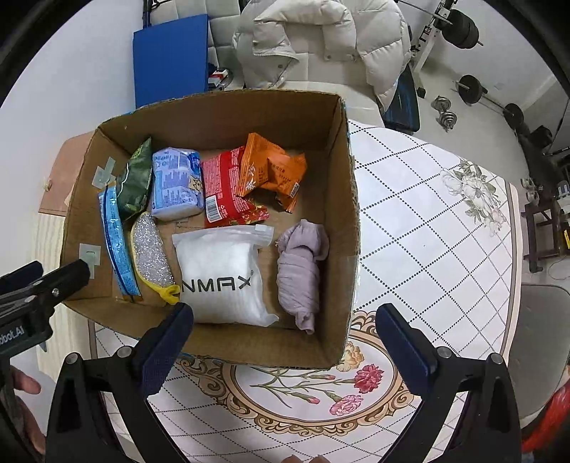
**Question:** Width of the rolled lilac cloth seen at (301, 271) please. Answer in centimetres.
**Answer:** Roughly 4.4 cm.

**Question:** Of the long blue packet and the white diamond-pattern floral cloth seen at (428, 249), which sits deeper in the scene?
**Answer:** The white diamond-pattern floral cloth.

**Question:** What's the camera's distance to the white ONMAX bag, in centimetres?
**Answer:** Roughly 19.7 cm.

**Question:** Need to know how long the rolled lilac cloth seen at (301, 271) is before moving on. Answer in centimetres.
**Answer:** Roughly 9.7 cm.

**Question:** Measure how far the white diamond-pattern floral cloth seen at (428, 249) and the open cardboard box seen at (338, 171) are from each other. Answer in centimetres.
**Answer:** Roughly 18.0 cm.

